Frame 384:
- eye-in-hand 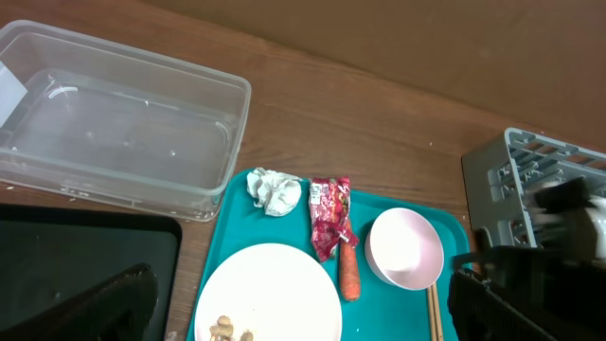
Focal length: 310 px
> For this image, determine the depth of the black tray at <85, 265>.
38.0 cm
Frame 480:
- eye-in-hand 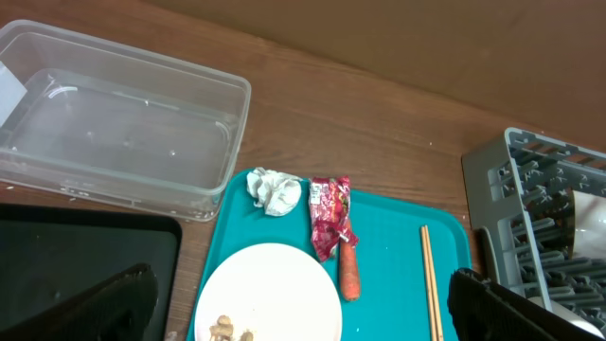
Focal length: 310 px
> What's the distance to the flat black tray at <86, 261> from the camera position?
38.2 cm
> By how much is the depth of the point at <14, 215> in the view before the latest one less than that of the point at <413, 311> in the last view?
7.9 cm
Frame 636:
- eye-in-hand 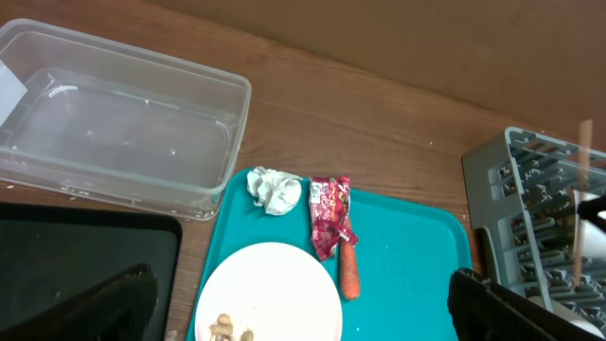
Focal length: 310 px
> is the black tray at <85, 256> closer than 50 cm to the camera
Yes
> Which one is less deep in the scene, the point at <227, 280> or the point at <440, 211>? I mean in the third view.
The point at <227, 280>
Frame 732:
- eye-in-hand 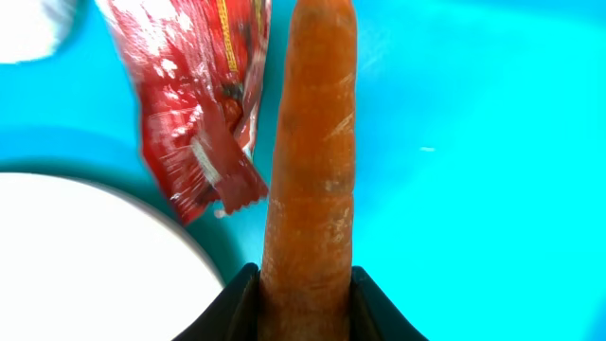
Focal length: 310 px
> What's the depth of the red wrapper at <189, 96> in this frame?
12.8 cm
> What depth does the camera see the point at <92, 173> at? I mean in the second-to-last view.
35.4 cm
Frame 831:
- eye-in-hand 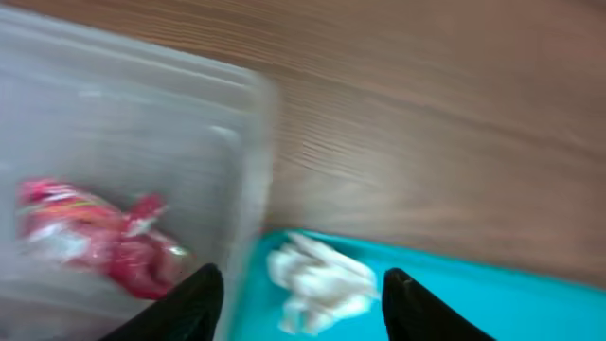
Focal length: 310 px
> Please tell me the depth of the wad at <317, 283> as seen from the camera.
22.8 cm
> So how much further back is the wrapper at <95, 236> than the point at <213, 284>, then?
15.5 cm
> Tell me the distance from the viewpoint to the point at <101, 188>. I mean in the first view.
40.0 cm
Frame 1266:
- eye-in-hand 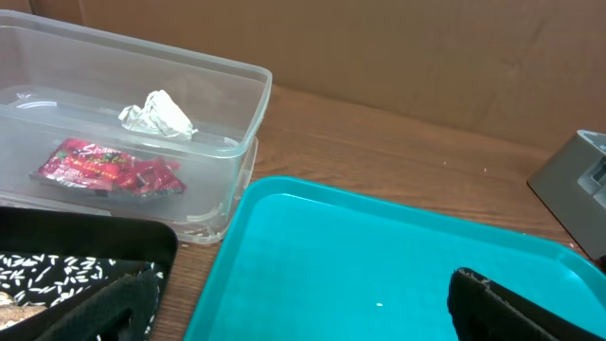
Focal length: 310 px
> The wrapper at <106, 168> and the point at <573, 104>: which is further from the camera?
The point at <573, 104>
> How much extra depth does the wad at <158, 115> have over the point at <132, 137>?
11.6 cm
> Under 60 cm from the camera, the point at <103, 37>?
Yes
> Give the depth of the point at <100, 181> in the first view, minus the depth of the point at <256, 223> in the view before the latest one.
10.0 cm
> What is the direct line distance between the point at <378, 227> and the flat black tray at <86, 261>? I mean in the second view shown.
41.3 cm
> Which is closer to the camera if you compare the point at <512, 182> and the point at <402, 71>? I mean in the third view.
The point at <512, 182>
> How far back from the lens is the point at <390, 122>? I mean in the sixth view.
58.0 cm
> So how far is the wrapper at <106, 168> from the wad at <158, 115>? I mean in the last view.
10.8 cm
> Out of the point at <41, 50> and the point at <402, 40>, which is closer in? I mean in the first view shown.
The point at <41, 50>
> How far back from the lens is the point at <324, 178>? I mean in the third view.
48.4 cm
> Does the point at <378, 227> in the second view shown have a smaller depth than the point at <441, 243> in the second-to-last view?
No
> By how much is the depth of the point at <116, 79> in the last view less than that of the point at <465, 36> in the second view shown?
19.1 cm
